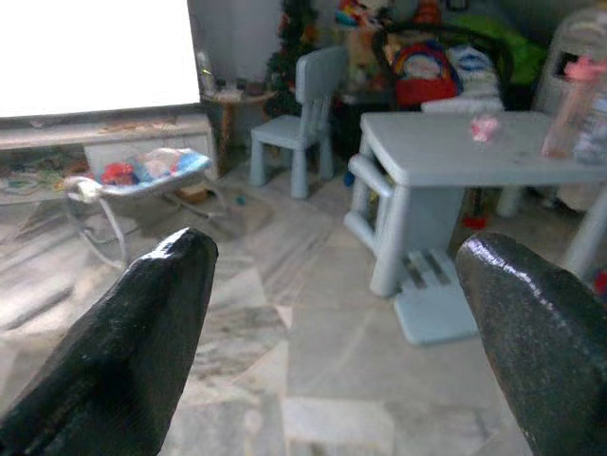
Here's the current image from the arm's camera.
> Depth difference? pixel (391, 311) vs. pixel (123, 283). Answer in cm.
113 centimeters
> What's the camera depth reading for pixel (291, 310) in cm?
120 centimeters
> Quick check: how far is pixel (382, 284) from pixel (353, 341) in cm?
22 centimeters
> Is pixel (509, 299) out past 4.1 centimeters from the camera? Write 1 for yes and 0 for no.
1
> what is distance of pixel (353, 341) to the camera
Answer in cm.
111 centimeters
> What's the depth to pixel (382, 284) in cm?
123 centimeters
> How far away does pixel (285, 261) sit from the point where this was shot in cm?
139 centimeters
